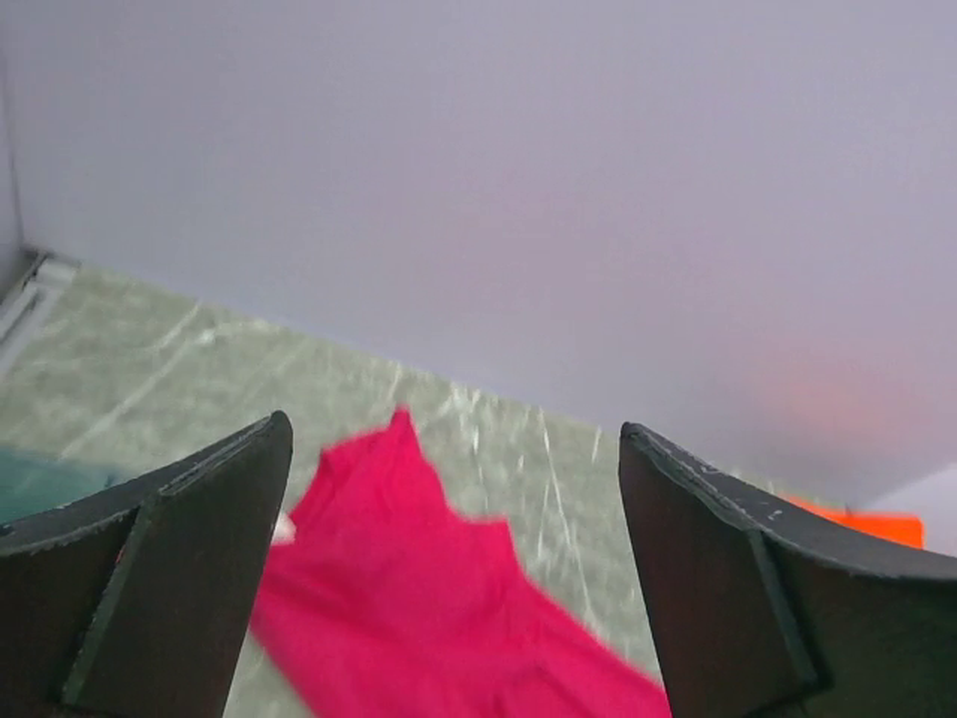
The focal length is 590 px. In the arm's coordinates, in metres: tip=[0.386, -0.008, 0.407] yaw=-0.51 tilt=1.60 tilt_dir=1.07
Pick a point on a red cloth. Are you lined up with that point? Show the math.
Red cloth: pixel (399, 606)
Spot straight below the gripper: (230, 709)
Offset right in the image ≈ 0.116 m
Offset up in the image ≈ 0.089 m
Image right, in the arm's axes = (cos(yaw), sin(yaw)) = (cos(-0.51), sin(-0.51)) = (0.873, -0.488)
Image up, in the arm's axes = (-sin(yaw), cos(yaw)) = (0.488, 0.873)
Move = offset right × image right + offset up × image up = 0.116 × (0.873, -0.488) + 0.089 × (0.488, 0.873) = (0.145, 0.021) m
Target = tip + move = (0.386, -0.008) + (0.145, 0.021) = (0.531, 0.013) m
Distance to move = √(0.145² + 0.021²) = 0.147 m
Lined up (within 0.02 m)? 0.147 ≥ 0.02, so no
